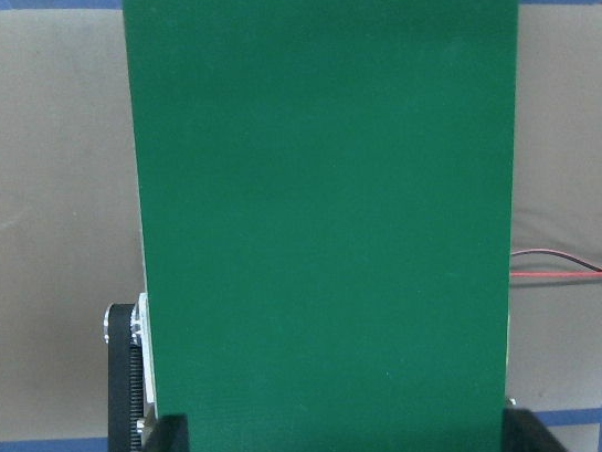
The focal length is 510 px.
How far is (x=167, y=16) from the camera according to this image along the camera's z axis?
19.0 centimetres

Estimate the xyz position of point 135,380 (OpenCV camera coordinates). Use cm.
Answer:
(-7.5, 7.0, 23.0)

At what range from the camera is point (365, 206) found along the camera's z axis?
20.4 cm

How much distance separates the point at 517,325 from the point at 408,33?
0.592ft

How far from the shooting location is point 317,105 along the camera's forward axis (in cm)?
19.7

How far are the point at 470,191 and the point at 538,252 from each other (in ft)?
0.354

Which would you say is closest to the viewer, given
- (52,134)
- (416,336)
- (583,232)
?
(416,336)

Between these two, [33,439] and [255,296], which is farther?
[33,439]

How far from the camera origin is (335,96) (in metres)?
0.197

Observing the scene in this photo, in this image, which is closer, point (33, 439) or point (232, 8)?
point (232, 8)

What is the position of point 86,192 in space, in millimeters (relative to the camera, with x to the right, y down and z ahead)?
(-112, -17, 269)

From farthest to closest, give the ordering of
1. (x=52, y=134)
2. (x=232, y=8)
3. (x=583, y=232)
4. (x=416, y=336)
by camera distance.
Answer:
(x=583, y=232) → (x=52, y=134) → (x=416, y=336) → (x=232, y=8)

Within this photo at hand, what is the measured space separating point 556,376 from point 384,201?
177 mm

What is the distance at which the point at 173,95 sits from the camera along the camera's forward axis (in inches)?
7.64

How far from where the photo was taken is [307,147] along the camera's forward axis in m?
0.199

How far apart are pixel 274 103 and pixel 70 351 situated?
0.605ft

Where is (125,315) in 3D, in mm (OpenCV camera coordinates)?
(-82, 42, 239)

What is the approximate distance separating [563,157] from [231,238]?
0.190 m

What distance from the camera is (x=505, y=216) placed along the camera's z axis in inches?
8.04

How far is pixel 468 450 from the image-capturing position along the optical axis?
0.221 meters

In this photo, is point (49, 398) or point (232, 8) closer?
point (232, 8)

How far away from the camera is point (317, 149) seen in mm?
200

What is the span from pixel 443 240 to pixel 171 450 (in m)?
0.130
